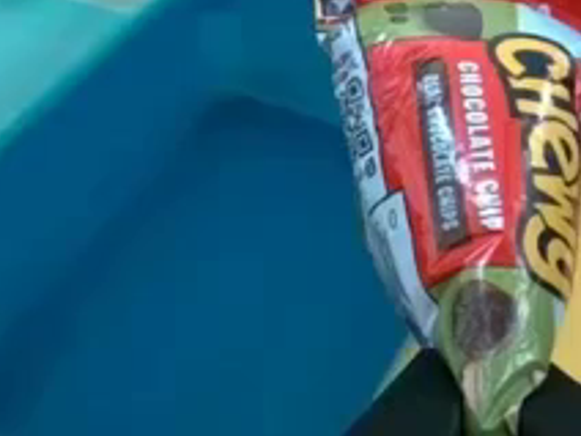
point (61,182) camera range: 15.3 in
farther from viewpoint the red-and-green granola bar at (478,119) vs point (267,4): point (267,4)
